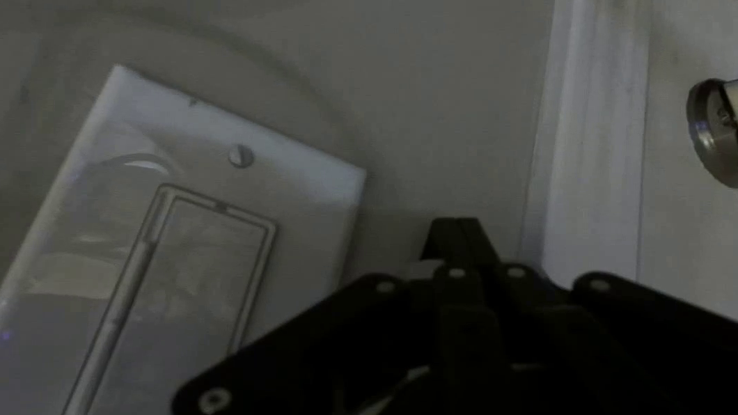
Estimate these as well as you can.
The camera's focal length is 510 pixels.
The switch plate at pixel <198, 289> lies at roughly 138 millimeters from the camera.
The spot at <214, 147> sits 149 millimeters from the camera.
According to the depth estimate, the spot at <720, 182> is 242 millimeters from the camera.
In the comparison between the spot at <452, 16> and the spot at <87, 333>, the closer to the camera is the spot at <87, 333>.
